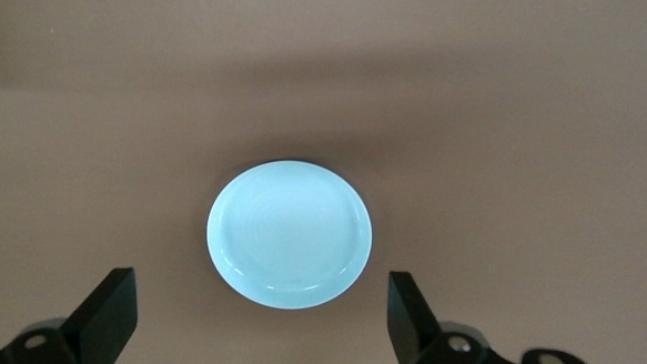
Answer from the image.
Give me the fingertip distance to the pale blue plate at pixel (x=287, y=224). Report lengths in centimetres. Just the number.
33.1
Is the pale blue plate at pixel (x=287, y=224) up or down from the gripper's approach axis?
down
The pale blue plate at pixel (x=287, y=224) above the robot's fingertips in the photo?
yes
